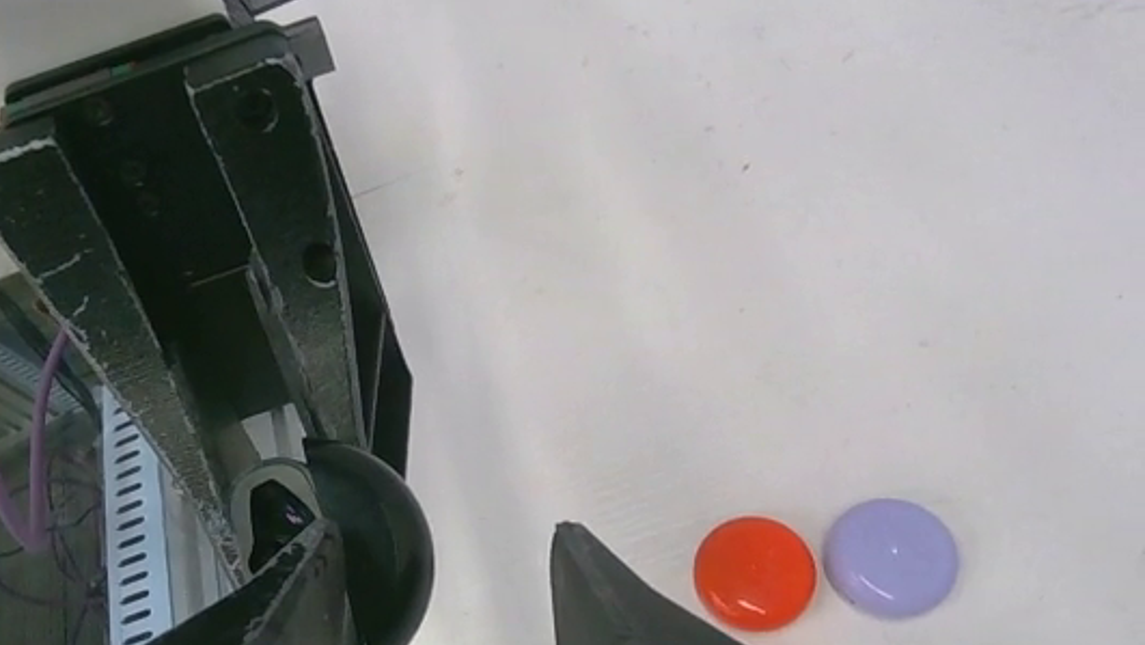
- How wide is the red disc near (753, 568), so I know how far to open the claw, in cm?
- Approximately 4.8 cm
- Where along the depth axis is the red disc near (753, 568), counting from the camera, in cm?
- Approximately 34.9 cm
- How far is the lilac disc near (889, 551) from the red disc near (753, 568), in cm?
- Approximately 5.3 cm
